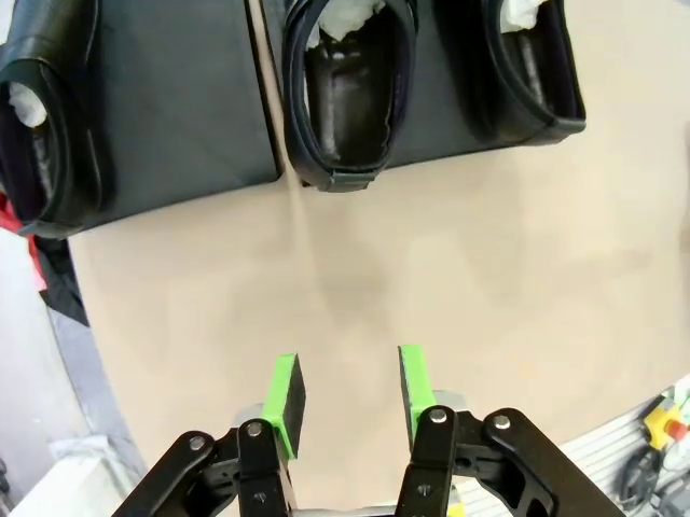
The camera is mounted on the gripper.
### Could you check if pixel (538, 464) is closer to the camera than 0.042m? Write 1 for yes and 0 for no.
0

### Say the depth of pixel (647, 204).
Close to 38.8cm.

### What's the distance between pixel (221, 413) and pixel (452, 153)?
Estimated: 34.5cm.

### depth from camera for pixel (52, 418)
125.9cm from the camera.

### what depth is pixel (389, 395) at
Depth: 39.5cm.

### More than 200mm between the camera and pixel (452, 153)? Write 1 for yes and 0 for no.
1

